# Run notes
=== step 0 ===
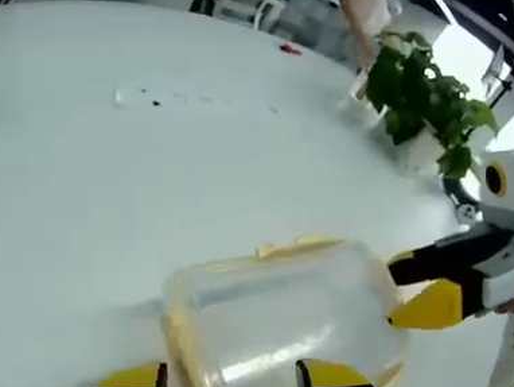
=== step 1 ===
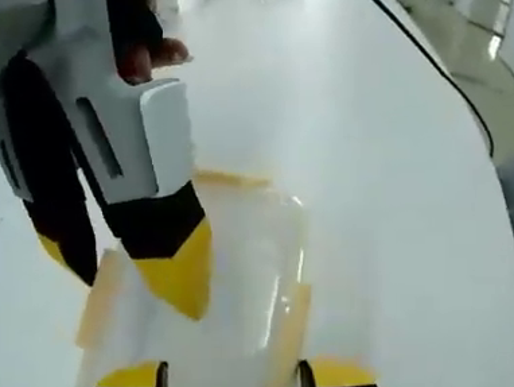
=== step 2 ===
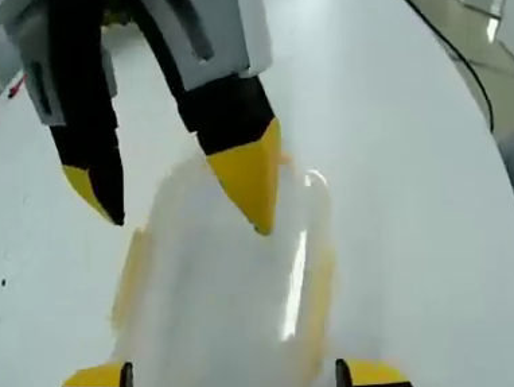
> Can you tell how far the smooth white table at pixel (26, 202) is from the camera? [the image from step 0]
Depth: 18.1 centimetres.
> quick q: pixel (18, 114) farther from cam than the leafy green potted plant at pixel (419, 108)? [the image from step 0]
no
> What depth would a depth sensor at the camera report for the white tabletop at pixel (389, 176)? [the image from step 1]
Roughly 24.4 centimetres from the viewpoint.
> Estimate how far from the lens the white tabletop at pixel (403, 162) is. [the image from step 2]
The depth is 24.6 centimetres.
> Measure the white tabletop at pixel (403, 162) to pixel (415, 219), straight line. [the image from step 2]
It's about 5.9 centimetres.
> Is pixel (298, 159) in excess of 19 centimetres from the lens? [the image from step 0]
yes
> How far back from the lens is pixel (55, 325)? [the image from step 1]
It's roughly 19.5 centimetres from the lens.
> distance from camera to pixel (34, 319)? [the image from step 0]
About 13.2 centimetres.
